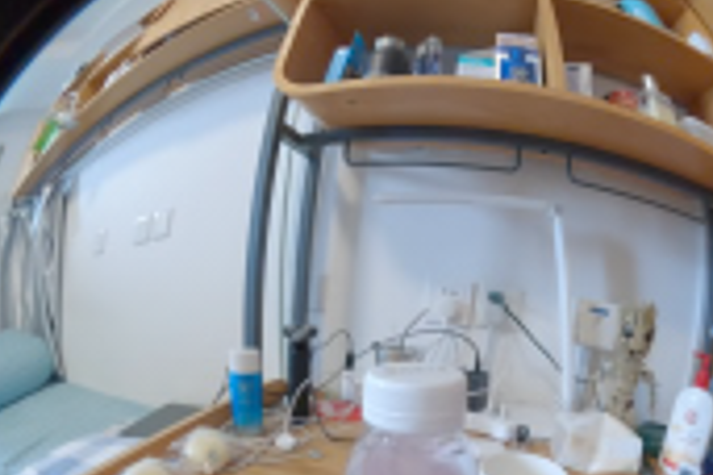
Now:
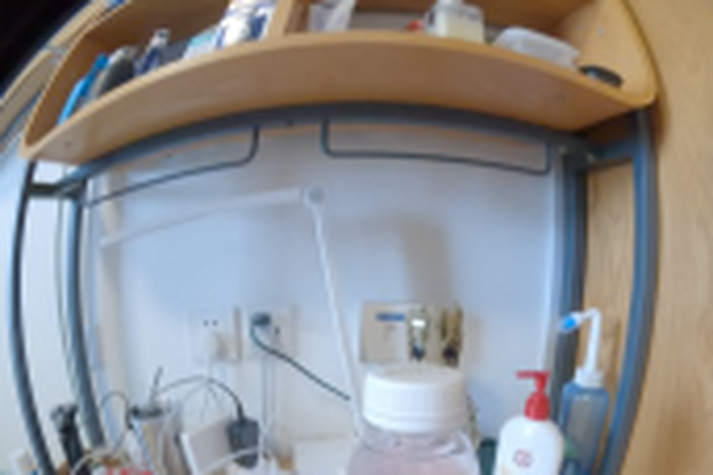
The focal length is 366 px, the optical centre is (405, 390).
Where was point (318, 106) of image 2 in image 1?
[564, 143]
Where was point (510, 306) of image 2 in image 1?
[673, 319]
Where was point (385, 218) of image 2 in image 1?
[594, 236]
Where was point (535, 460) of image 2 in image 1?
[700, 419]
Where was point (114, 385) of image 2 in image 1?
[332, 330]
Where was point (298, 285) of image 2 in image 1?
[527, 274]
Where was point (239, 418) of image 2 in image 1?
[476, 369]
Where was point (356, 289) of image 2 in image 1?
[570, 286]
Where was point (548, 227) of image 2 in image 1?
[699, 260]
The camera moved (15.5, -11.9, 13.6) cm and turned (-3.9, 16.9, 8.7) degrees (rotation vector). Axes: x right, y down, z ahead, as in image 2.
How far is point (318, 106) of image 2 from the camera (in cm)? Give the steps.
Match in image 1: (564, 143)
Lens distortion: too large to triangulate
Depth by eye ≈ 31.3 cm
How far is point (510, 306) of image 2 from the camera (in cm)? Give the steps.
Match in image 1: (673, 319)
Lens distortion: too large to triangulate
Depth by eye ≈ 55.8 cm
